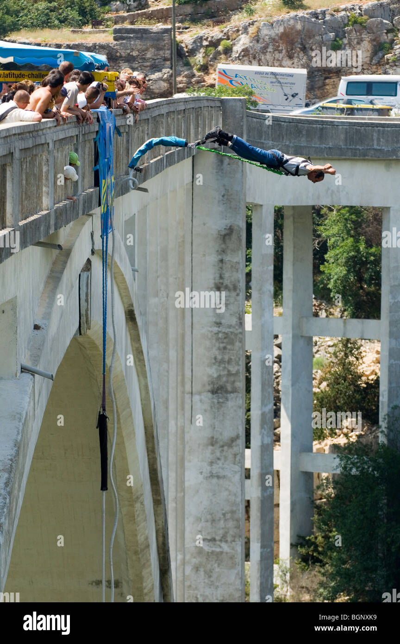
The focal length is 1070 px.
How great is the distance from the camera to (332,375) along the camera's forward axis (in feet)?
101

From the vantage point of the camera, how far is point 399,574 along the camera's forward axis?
22.2 metres

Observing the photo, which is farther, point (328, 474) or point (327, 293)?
point (327, 293)

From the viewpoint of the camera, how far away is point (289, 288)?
80.0ft

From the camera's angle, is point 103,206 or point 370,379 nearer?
point 103,206

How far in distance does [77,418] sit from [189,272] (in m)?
5.58

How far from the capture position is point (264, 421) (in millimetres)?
21016

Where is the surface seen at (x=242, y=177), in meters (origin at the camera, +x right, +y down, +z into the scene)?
(0.70, -2.39, 17.81)

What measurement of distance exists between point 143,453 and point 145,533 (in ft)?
3.88

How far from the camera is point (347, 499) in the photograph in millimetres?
23578

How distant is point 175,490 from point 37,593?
124 inches

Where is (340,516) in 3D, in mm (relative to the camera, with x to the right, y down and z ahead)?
(3068, 4227, 23344)

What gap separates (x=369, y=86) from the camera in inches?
1296

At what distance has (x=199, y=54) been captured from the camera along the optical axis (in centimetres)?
4475

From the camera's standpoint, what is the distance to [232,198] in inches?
701

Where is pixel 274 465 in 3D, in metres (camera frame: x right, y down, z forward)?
(1.96, 3.77, 28.09)

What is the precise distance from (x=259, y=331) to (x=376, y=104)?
1421 centimetres

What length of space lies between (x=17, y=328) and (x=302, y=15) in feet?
132

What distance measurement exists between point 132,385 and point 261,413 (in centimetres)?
894

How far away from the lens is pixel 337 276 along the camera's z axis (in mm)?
31203
